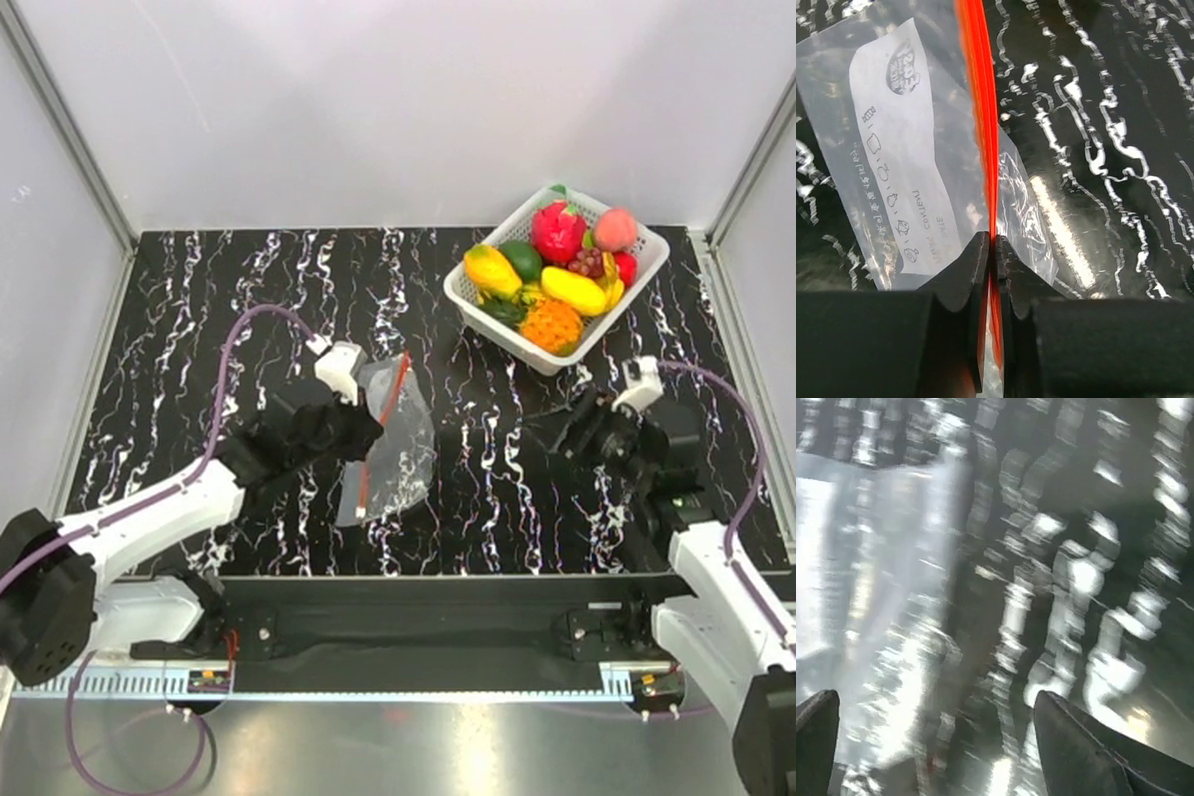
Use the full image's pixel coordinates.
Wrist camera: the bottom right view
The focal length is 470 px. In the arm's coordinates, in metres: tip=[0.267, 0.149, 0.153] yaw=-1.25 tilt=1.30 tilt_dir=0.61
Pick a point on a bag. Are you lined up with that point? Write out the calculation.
Bag: pixel (878, 551)
Going straight down, the gripper lands at: (1126, 731)
Error right in the picture: about -0.209 m
Error up in the picture: about 0.181 m
Picture right, in the arm's axes = (cos(yaw), sin(yaw)) = (cos(-1.25), sin(-1.25)) = (0.315, -0.949)
Picture up, in the arm's axes = (-sin(yaw), cos(yaw)) = (0.949, 0.315)
Move = error right * picture right + error up * picture up = -0.209 * (0.315, -0.949) + 0.181 * (0.949, 0.315) = (0.106, 0.255) m
Target = tip + move = (0.267, 0.149) + (0.106, 0.255) = (0.373, 0.404) m
Length of the move = sqrt(0.106^2 + 0.255^2) = 0.276 m
Lined up (within 0.02 m)? 0.276 >= 0.02, so no
